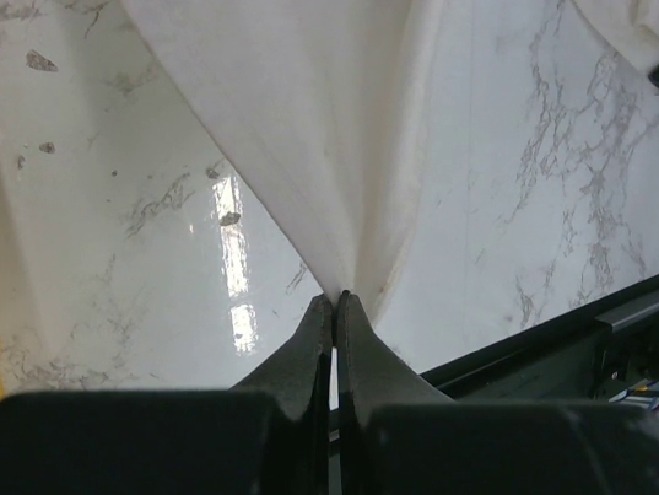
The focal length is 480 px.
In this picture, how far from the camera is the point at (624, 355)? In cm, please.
48.2 cm
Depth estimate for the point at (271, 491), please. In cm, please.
4.0 cm
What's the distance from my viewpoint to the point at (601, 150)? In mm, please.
393 mm
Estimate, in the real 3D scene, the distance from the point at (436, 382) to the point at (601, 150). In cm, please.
23.6 cm
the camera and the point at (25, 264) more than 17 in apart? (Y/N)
N
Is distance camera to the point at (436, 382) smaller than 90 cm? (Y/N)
Y
